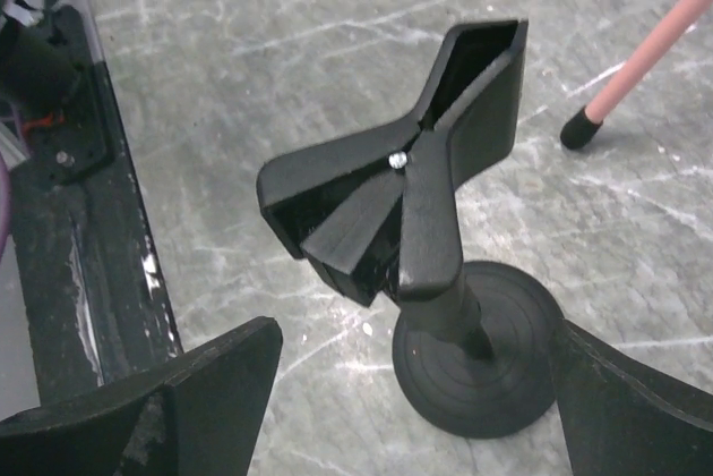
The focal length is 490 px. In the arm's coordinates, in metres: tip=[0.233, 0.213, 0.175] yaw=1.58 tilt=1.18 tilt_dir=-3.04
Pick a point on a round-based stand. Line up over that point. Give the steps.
Round-based stand: at (481, 399)
Spot straight below the gripper: (409, 331)
Offset right in the image ≈ 0.001 m
Offset up in the image ≈ -0.014 m
Image right, in the arm's axes = (cos(yaw), sin(yaw)) = (cos(1.58), sin(1.58)) = (-0.009, 1.000)
Image up, in the arm's axes = (-sin(yaw), cos(yaw)) = (-1.000, -0.009)
Move = offset right · image right + offset up · image up = 0.001 · (-0.009, 1.000) + (-0.014) · (-1.000, -0.009) = (0.014, 0.001) m
New position = tip + move = (0.233, 0.213) + (0.014, 0.001) = (0.247, 0.214) m
Length of the move = √(0.014² + 0.001²) = 0.014 m
Lined up already (within 0.02 m)? 0.014 < 0.02, so yes
